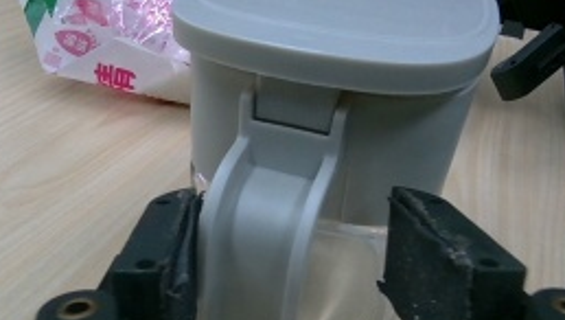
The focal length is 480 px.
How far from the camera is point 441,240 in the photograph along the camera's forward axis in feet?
0.264

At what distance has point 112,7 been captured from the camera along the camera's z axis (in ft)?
0.963

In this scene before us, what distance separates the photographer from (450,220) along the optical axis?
8.6cm

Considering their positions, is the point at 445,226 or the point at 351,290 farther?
the point at 351,290

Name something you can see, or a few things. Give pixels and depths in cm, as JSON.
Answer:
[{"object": "snack bag", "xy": [104, 9], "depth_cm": 29.2}]

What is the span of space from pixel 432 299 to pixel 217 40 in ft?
0.195

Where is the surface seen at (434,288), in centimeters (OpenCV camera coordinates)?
(2.6, 2.2, 8.0)

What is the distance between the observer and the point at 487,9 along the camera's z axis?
10.6 cm

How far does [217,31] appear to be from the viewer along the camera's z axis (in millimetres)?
88

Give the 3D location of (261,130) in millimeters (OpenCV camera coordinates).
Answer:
(-4, -6, 94)

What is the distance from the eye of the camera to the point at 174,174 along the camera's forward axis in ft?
0.807

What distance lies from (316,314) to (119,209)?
105 millimetres

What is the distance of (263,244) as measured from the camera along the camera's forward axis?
0.283 feet

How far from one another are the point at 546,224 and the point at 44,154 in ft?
0.854

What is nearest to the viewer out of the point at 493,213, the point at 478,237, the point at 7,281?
the point at 478,237

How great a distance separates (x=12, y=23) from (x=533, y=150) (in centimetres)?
42.6

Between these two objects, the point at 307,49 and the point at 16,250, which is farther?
the point at 16,250

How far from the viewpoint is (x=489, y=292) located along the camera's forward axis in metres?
0.071
